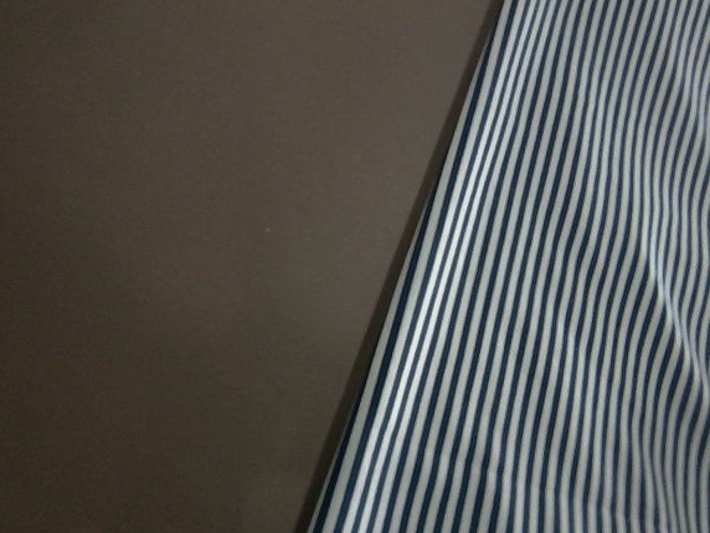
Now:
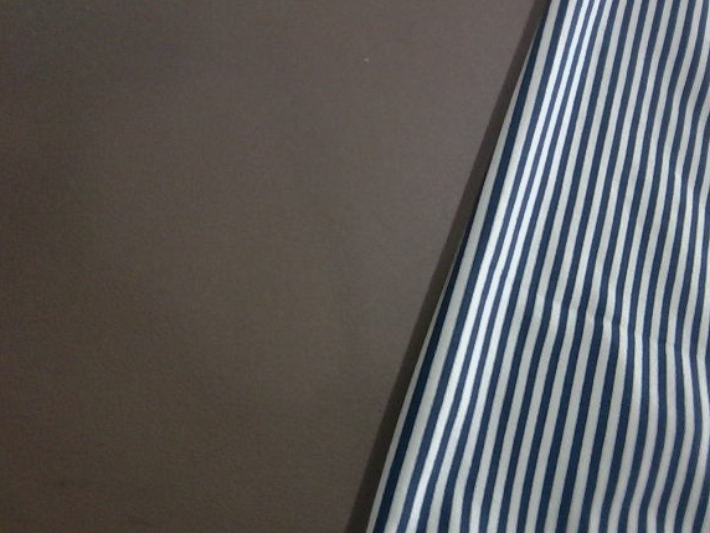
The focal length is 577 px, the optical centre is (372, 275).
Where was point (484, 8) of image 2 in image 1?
[383, 172]
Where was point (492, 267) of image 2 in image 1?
[382, 429]
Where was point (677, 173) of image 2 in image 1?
[559, 321]
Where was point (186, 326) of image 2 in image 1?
[74, 511]
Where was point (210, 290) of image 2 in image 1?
[99, 472]
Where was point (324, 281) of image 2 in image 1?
[215, 455]
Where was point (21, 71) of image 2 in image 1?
out of view
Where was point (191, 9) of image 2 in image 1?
[93, 186]
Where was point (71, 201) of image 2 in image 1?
out of view
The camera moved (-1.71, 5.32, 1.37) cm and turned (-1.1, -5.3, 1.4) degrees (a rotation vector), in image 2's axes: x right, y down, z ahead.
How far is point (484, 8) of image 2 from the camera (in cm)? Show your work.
Same point in image 1: (383, 172)
Lens distortion: small
Corrected for the turn = (383, 172) rotated by (1.1, 5.3, -1.4) degrees = (434, 159)
Parallax in y = 159 - 8 = 151 px
Pixels from centre = 159 - 275 = -116 px
Depth = (focal length * move down - pixels from centre * move ahead) / parallax = (577 * 5.32 - (-116) * 1.37) / 151 = (3069.64 - (-158.92)) / 151 = 3228.56 / 151 = 21.4 cm
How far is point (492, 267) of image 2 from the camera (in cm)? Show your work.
Same point in image 1: (382, 429)
Lens distortion: small
Corrected for the turn = (382, 429) rotated by (1.1, 5.3, -1.4) degrees = (439, 417)
Parallax in y = 417 - 267 = 150 px
Pixels from centre = 417 - 275 = 142 px
Depth = (focal length * move down - pixels from centre * move ahead) / parallax = (577 * 5.32 - 142 * 1.37) / 150 = (3069.64 - 194.54) / 150 = 2875.1 / 150 = 19.2 cm
